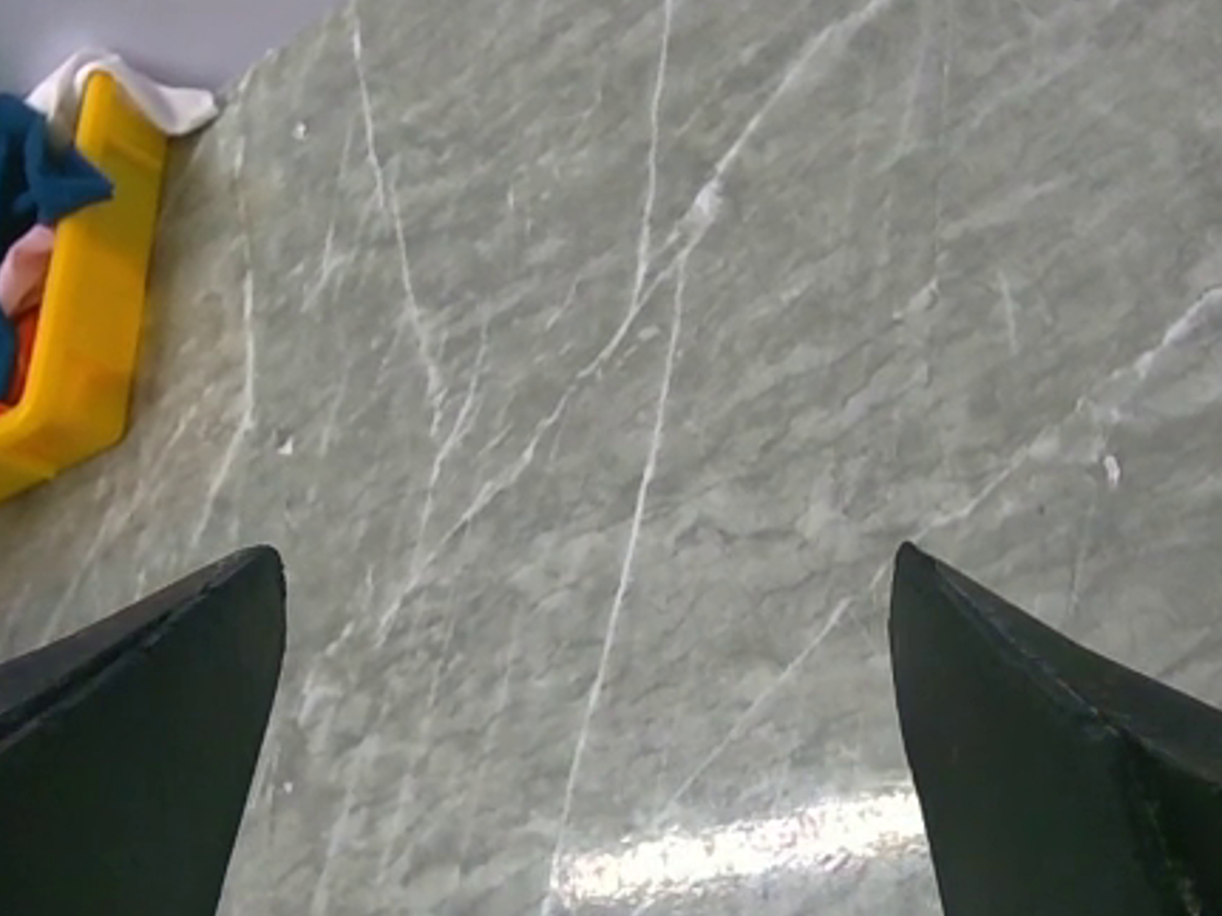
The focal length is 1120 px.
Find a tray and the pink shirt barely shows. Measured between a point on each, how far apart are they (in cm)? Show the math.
Tray: pixel (92, 333), depth ≈ 59.9 cm
Pink shirt barely shows: pixel (26, 267), depth ≈ 61.7 cm
Difference across the image ≈ 5.9 cm
Depth difference = 61.7 - 59.9 = 1.8 cm
Total distance = √(difference across the image² + depth difference²) = √(5.9² + 1.8²) = 6.2 cm
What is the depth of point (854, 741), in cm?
31.9
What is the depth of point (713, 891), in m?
0.327
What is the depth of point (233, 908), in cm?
43.9
